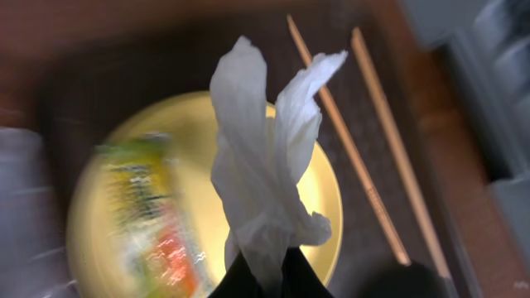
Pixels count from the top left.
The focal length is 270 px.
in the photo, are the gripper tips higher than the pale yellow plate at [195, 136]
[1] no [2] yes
[1]
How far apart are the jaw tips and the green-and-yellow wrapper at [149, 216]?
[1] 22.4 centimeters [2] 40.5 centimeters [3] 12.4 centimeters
[3]
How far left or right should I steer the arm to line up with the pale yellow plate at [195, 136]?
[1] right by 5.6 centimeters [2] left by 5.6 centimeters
[2]
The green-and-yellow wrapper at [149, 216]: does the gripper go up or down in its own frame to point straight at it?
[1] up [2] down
[2]
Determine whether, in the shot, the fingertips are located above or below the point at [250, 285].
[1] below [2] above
[2]
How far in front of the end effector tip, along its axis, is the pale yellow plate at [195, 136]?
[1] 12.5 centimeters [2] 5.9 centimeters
[1]
